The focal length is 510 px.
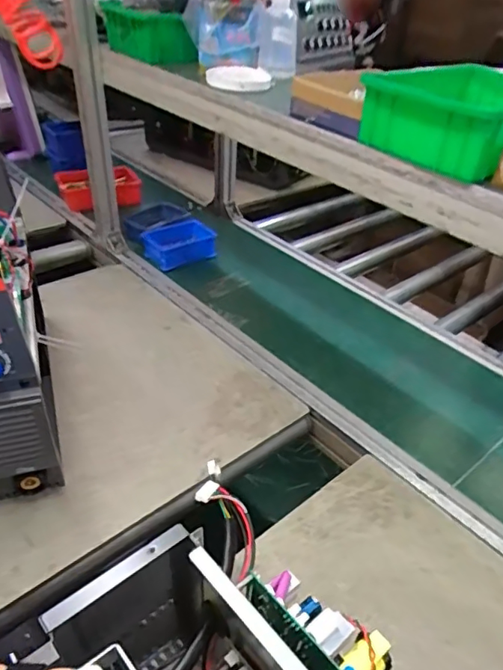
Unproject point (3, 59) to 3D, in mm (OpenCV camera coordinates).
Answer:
(-534, -592, 1187)

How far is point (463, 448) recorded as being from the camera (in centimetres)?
78.6

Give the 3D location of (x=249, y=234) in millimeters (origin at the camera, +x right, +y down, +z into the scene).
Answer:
(-3, -252, 1321)

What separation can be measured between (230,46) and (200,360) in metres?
0.52

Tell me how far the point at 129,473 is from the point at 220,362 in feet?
0.89

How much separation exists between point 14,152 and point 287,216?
30.34 inches

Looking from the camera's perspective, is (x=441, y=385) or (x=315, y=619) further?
(x=441, y=385)

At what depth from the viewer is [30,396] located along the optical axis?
0.56m

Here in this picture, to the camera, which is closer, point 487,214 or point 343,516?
point 487,214

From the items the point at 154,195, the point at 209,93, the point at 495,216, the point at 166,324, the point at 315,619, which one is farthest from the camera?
the point at 154,195

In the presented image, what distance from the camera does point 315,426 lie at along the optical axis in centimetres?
82.9

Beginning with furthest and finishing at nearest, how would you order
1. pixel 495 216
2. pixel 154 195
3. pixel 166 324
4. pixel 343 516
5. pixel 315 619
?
pixel 154 195 > pixel 166 324 > pixel 343 516 > pixel 495 216 > pixel 315 619

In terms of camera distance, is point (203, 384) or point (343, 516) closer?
point (343, 516)

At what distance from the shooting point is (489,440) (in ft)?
2.59

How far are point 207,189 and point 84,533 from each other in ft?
3.54

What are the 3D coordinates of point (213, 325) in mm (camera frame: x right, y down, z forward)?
(-72, -16, 999)

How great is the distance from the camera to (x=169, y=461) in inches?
28.17

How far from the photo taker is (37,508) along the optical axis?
64.9cm

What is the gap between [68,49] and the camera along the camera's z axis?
1.13 m

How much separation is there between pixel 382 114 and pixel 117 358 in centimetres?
55.4

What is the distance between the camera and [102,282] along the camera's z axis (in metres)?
1.06

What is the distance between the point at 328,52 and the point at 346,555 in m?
1.46

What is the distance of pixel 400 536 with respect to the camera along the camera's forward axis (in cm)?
63.8
